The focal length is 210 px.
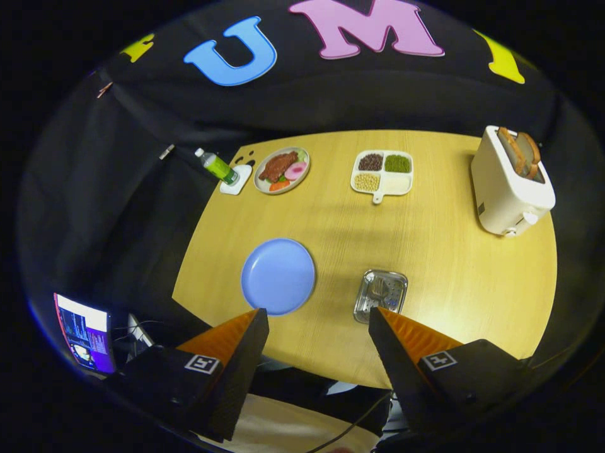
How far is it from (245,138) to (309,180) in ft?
1.649

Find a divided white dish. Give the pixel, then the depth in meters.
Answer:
(382, 172), 0.478 meters

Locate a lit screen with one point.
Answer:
[86, 331]

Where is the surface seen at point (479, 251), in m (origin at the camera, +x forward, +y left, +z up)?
(0.302, -0.358, -0.054)

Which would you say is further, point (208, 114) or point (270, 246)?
point (208, 114)

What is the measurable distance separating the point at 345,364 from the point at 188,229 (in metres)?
1.102

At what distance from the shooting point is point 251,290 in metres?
0.497

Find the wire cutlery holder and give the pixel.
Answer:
(381, 296)

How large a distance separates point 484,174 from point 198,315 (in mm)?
884

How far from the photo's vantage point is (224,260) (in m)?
0.596

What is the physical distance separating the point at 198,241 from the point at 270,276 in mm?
381

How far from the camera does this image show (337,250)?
454 millimetres

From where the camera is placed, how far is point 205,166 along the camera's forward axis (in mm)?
645

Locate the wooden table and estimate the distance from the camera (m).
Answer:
(466, 276), 0.297 m

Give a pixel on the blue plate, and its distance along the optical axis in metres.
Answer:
[277, 275], 0.488 metres

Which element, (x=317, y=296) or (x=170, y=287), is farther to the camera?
(x=170, y=287)

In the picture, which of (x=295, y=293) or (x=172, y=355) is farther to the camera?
(x=295, y=293)

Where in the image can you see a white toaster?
(507, 185)

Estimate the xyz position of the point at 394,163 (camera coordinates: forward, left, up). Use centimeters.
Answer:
(48.0, -23.7, 19.2)

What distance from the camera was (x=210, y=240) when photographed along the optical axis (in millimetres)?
670

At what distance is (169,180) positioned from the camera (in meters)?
0.940

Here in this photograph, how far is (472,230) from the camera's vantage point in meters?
0.328

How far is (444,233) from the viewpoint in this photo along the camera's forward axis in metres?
0.357
